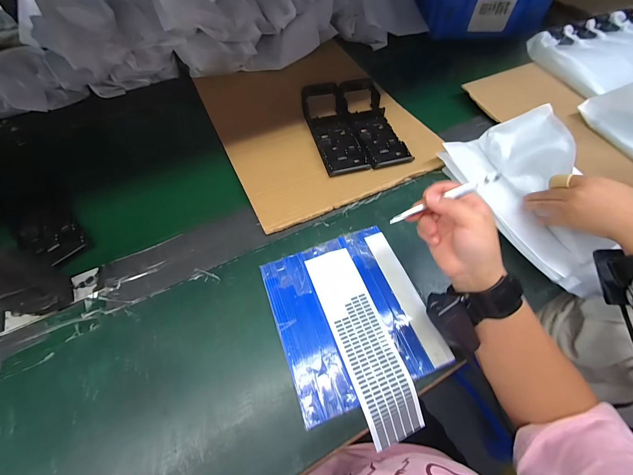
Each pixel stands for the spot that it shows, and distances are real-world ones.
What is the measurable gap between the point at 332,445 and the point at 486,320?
0.701 feet

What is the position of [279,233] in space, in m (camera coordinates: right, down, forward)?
(-0.058, -0.006, 0.423)

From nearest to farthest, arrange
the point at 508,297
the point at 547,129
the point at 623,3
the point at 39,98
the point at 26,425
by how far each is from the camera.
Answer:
the point at 508,297 < the point at 26,425 < the point at 547,129 < the point at 39,98 < the point at 623,3

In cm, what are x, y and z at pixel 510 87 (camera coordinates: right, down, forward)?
(42.2, -32.6, 59.3)

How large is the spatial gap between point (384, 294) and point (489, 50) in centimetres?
80.3

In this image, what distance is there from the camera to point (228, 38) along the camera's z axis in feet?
1.800

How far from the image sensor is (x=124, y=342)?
1.117 feet

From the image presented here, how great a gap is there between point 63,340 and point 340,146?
49.9 centimetres

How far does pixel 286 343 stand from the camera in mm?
340

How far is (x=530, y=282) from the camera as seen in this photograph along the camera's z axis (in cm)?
39.5

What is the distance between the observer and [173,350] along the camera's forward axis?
1.110ft

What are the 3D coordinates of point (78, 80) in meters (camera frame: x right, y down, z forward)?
(-0.485, -0.321, 0.554)

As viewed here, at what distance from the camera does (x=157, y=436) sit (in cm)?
29.5

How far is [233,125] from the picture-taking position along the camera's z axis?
72.6 cm

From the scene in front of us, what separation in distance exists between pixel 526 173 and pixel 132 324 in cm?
62.1

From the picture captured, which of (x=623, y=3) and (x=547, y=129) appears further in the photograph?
(x=623, y=3)

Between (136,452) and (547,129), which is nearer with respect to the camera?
(136,452)

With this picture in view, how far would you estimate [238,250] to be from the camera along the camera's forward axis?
16.12 inches

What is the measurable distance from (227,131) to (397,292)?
61.1cm

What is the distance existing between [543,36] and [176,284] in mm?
932

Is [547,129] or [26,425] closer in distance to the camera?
[26,425]

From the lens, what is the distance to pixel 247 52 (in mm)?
586

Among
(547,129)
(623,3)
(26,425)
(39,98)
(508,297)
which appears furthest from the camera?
(623,3)
